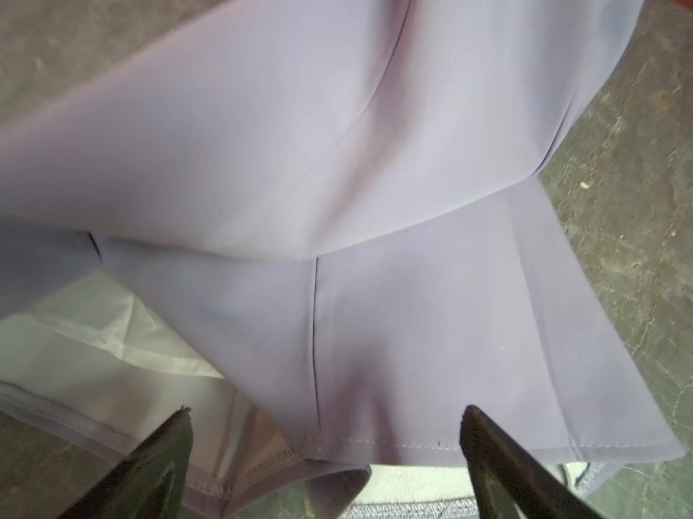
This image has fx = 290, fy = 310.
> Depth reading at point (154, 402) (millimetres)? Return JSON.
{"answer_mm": 137}
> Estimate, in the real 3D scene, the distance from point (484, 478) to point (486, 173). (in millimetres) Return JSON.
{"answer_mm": 130}
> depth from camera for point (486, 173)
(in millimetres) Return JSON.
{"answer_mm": 161}
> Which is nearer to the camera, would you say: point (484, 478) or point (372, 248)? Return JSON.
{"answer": "point (484, 478)"}
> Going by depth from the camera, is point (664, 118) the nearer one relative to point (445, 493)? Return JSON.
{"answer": false}
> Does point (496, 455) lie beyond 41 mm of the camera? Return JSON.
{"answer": true}
